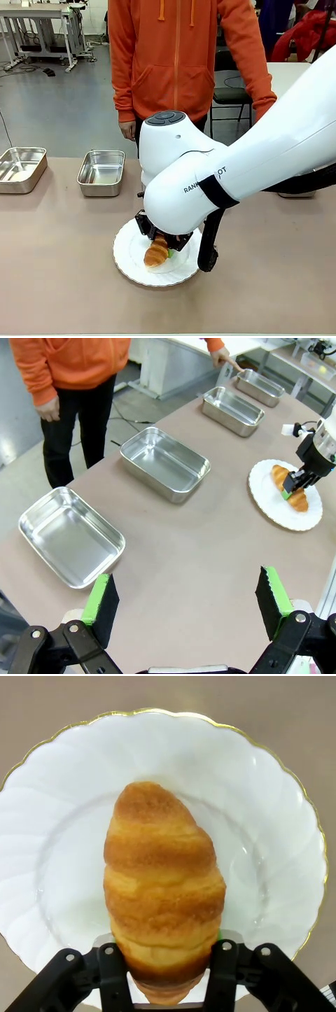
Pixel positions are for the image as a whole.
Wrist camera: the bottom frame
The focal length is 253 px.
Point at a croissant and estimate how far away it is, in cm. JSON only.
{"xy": [164, 887], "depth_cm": 9.4}
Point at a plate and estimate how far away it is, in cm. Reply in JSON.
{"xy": [24, 816], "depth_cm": 12.3}
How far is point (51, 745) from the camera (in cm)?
10.7
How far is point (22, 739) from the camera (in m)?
0.12
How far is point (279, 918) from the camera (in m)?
0.15
